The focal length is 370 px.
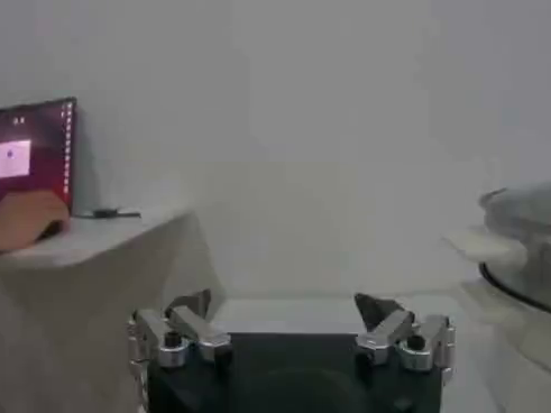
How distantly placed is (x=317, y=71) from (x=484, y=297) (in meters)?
0.45

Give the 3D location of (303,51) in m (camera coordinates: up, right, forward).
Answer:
(0.270, 0.048, 0.643)

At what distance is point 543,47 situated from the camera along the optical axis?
56.6 cm

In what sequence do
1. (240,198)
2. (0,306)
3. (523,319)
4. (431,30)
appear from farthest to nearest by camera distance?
(0,306) > (240,198) > (431,30) > (523,319)

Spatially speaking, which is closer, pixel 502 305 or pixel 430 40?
pixel 502 305

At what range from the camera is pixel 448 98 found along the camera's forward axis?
60.8 centimetres

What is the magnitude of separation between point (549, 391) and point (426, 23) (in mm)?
527

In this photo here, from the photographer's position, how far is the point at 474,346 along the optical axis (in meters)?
0.52

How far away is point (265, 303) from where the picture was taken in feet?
2.42

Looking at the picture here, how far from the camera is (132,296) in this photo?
732 millimetres

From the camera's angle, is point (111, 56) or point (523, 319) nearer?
point (523, 319)

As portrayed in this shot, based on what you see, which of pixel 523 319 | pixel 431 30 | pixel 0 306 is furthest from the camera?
pixel 0 306

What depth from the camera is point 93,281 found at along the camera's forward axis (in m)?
0.74

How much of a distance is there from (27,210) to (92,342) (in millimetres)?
394

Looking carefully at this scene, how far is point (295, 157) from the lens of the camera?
2.249 feet

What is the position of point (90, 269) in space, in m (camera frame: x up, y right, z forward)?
(-0.129, -0.376, 0.738)

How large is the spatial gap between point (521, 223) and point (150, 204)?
65.8 centimetres

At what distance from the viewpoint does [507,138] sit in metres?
0.60

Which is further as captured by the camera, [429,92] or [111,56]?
[111,56]

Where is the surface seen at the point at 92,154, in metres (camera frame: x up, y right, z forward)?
(0.113, -0.397, 0.790)

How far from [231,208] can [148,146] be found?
215 millimetres

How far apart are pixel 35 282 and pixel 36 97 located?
1.338 ft

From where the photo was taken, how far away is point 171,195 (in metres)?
0.76
